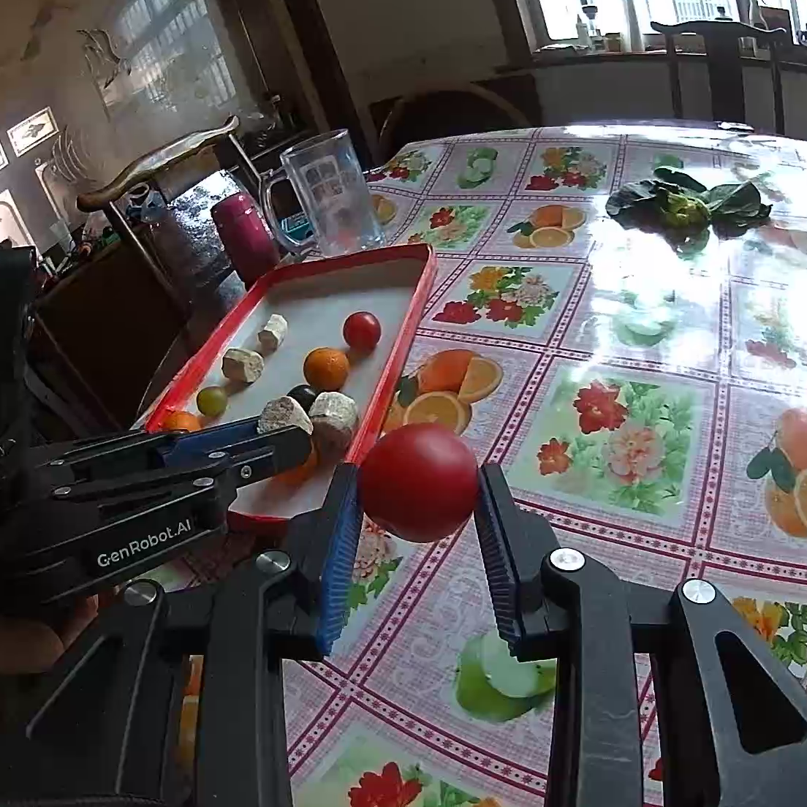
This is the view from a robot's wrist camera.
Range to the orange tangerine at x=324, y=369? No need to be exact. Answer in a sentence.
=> The distance between the lens and the orange tangerine at x=324, y=369 is 33 centimeters.
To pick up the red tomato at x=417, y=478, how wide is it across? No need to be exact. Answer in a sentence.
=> The breadth of the red tomato at x=417, y=478 is about 3 centimeters.
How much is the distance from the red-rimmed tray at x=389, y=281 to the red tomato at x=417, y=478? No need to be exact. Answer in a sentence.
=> Measured in 3D, the distance from the red-rimmed tray at x=389, y=281 to the red tomato at x=417, y=478 is 36 centimeters.
